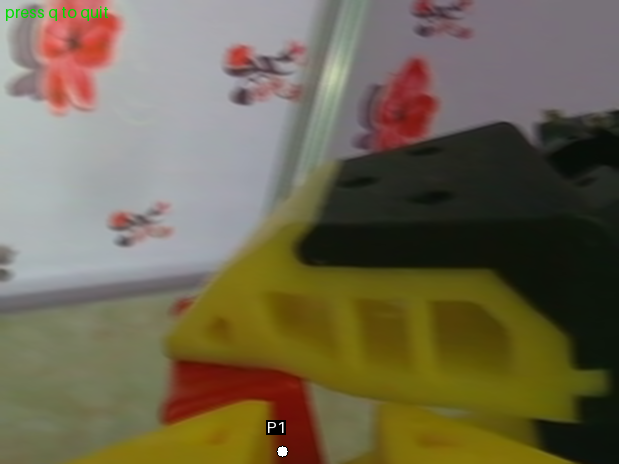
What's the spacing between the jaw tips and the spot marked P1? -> 0.9 cm.
